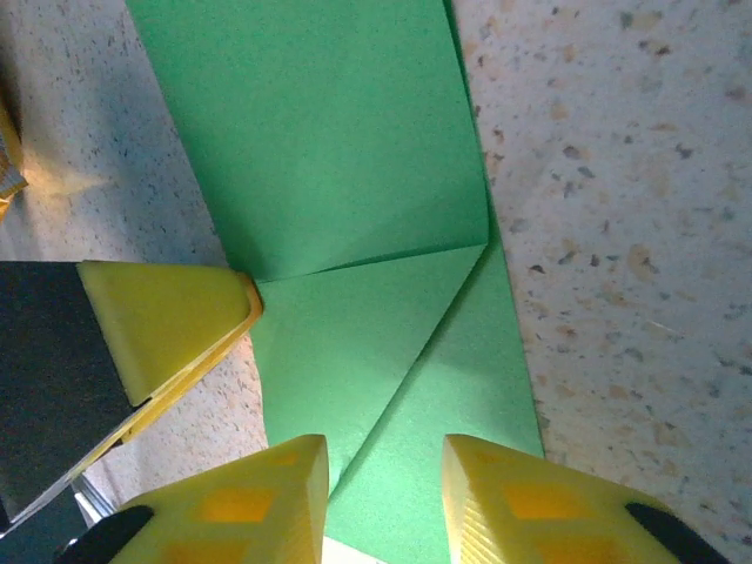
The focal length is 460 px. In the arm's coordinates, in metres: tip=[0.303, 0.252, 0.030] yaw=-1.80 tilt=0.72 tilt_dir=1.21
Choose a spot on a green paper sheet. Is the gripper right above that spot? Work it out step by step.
Green paper sheet: at (322, 116)
Spot straight below the gripper: (441, 410)
Offset right in the image ≈ -0.033 m
Offset up in the image ≈ 0.064 m
Image right, in the arm's axes = (cos(yaw), sin(yaw)) = (cos(-1.80), sin(-1.80)) = (-0.227, -0.974)
Image up, in the arm's axes = (-sin(yaw), cos(yaw)) = (0.974, -0.227)
Move = offset right * image right + offset up * image up = -0.033 * (-0.227, -0.974) + 0.064 * (0.974, -0.227) = (0.070, 0.018) m
Goal = tip + move = (0.303, 0.252) + (0.070, 0.018) = (0.373, 0.270) m
Length of the move = sqrt(0.070^2 + 0.018^2) = 0.072 m
Lined up (within 0.02 m)? 0.072 >= 0.02, so no
